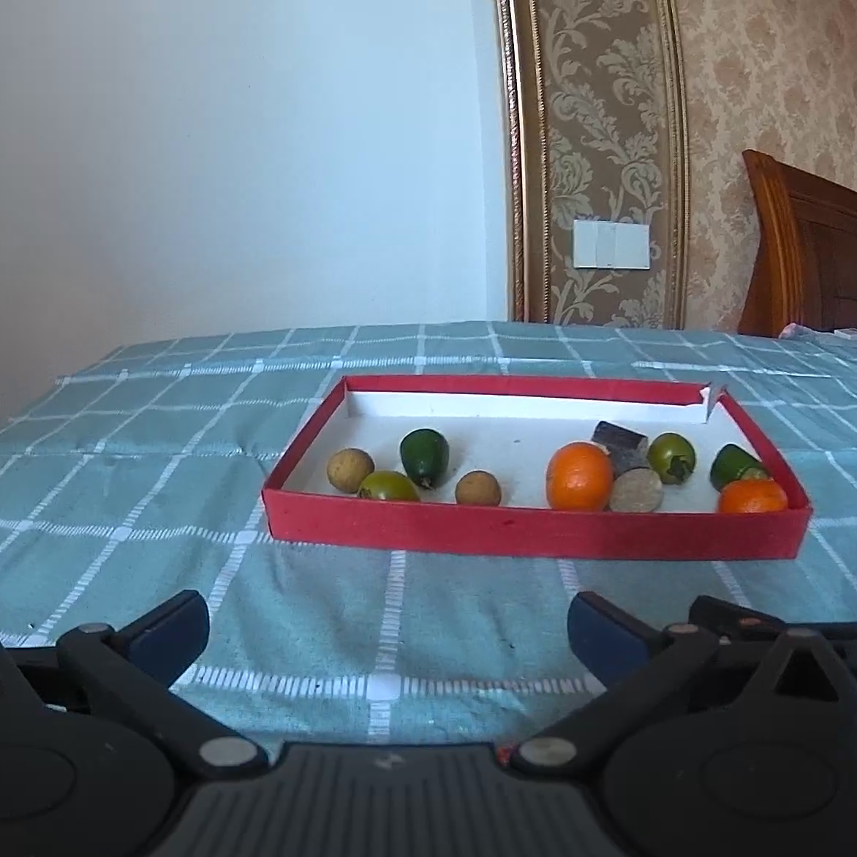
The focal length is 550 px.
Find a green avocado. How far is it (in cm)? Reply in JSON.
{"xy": [422, 450], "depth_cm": 33.7}
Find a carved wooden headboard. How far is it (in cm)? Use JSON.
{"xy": [832, 265], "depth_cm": 94.2}
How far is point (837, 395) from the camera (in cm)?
47.3
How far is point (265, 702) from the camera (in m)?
0.202
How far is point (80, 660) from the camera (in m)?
0.078
